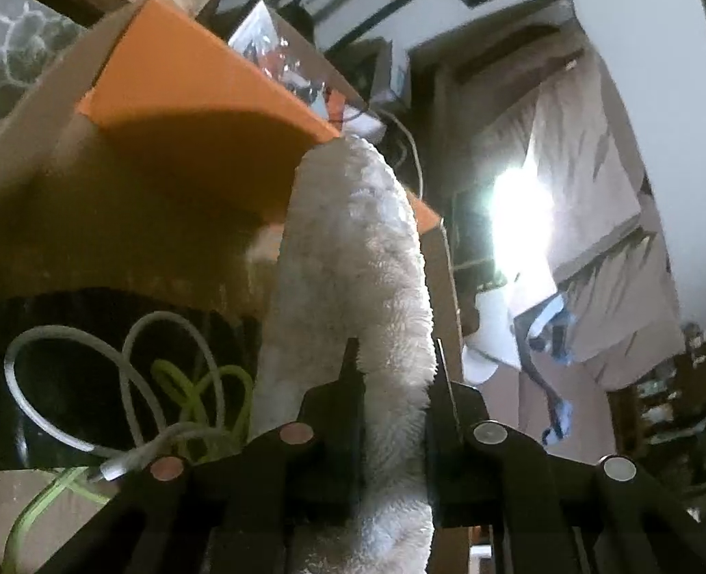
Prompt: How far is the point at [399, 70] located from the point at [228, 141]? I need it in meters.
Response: 0.760 m

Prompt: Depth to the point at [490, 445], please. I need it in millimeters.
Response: 77 mm

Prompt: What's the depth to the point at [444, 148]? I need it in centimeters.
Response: 66.5 cm

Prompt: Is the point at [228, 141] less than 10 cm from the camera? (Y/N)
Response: N

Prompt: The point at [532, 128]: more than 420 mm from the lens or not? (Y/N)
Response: Y

